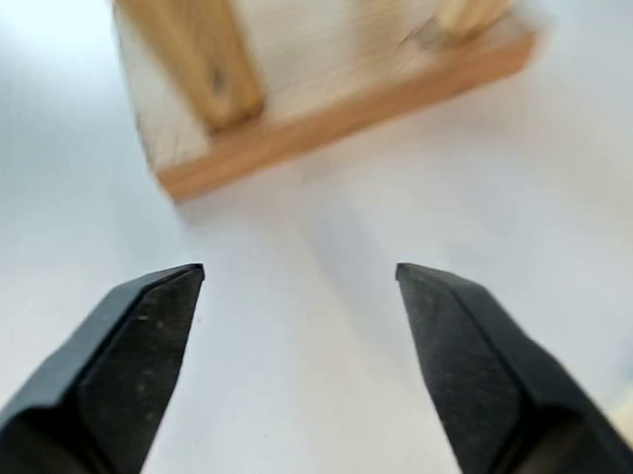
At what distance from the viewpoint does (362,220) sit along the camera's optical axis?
0.15 metres

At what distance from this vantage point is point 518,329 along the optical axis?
5.9cm

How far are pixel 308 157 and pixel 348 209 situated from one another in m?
0.04

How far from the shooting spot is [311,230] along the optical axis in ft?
0.50

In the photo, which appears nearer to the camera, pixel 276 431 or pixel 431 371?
pixel 431 371

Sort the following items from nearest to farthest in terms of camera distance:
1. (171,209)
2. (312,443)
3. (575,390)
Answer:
(575,390) → (312,443) → (171,209)

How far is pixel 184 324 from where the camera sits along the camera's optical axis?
0.09 m

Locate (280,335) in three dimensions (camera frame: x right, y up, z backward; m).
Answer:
(-0.014, -0.037, -0.135)

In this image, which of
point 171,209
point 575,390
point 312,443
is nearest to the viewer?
point 575,390

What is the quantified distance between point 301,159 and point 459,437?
0.481 feet

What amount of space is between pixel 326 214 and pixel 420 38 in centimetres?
11.1

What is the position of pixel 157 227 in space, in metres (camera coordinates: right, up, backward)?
(-0.080, 0.014, -0.158)

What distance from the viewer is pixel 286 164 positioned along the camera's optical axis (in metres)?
0.17

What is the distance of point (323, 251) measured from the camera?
14.9 centimetres

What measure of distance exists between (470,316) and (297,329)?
3.40 inches

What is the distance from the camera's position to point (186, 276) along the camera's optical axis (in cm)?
9.0

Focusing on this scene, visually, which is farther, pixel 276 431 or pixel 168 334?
pixel 276 431

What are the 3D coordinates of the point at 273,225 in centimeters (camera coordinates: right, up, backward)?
(-2.0, 1.5, -15.6)

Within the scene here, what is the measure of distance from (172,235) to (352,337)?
0.341 ft

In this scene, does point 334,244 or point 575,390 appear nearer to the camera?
point 575,390

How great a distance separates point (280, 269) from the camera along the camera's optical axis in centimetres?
14.7

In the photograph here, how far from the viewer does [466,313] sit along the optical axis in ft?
0.21

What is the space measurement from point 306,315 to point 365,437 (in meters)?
0.05
